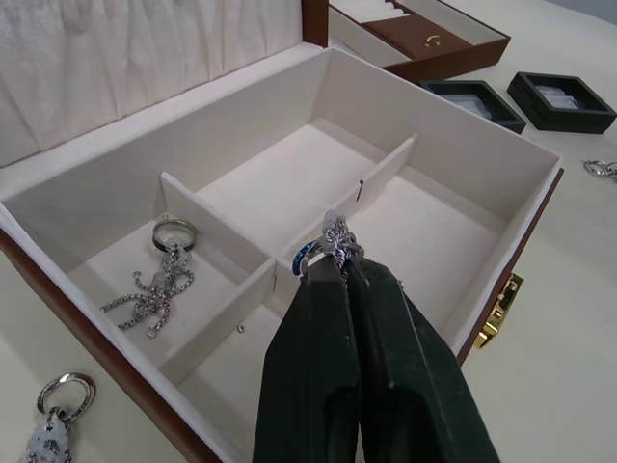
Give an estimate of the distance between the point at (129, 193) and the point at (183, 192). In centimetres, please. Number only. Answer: 2.6
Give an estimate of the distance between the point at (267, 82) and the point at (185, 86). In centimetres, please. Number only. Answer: 4.9
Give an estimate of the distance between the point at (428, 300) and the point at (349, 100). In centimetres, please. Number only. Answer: 15.1
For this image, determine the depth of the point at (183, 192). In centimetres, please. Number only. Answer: 19.4
